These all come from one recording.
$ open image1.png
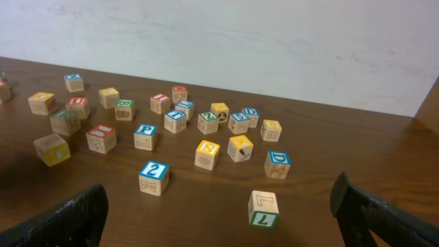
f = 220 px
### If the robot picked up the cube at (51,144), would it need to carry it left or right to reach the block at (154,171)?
right

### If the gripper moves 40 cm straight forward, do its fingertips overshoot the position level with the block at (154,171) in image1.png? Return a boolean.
true

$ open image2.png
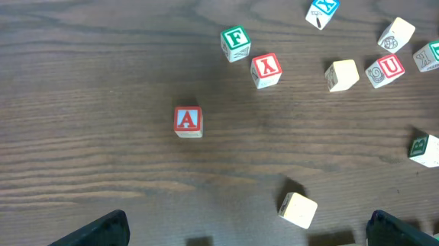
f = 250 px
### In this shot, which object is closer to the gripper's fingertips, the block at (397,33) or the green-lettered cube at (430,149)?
green-lettered cube

